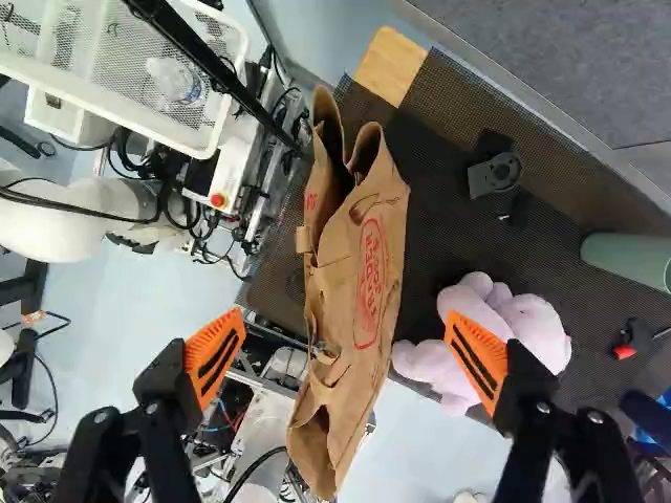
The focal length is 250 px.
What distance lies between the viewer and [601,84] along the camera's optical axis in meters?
0.36

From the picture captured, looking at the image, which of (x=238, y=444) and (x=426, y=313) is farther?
(x=238, y=444)

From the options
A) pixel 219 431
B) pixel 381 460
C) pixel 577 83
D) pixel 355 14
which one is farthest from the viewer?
pixel 381 460

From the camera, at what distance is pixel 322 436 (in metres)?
0.31

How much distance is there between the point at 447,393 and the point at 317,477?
30.7 cm

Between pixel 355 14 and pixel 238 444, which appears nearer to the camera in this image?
pixel 355 14

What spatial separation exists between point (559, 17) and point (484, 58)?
131mm

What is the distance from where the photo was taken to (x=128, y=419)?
0.341ft

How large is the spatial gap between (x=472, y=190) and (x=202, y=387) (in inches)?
20.63

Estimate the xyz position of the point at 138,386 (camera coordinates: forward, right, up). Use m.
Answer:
(0.106, -0.088, -0.053)

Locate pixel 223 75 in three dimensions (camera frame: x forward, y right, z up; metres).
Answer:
(0.311, -0.153, 0.237)

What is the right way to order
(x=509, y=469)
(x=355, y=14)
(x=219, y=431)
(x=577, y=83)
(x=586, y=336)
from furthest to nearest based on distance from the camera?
1. (x=219, y=431)
2. (x=586, y=336)
3. (x=355, y=14)
4. (x=577, y=83)
5. (x=509, y=469)

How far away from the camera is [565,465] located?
0.10m

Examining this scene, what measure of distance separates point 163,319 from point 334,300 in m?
1.42

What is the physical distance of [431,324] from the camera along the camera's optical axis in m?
0.57

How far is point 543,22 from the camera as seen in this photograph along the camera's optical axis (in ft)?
1.07

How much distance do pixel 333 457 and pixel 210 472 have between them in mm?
845

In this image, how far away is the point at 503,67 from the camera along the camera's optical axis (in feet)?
1.41

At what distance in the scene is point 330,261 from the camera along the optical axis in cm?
22.8

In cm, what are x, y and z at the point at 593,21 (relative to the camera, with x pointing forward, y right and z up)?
(29.0, 31.4, 30.6)

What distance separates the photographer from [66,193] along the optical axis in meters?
0.38

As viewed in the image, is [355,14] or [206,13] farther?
[355,14]

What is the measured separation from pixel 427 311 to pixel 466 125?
387 millimetres
